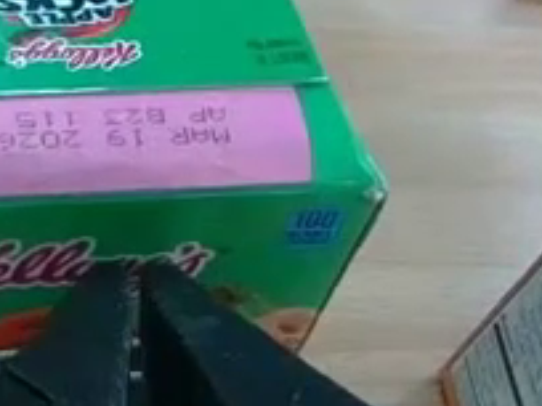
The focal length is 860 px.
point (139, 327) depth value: 9.6 centimetres.
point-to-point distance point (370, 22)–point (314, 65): 29.8 centimetres.
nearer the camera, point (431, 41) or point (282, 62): Point (282, 62).
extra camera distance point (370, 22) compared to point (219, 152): 30.0 centimetres.
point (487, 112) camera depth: 31.2 centimetres.
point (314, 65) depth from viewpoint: 11.3 centimetres.
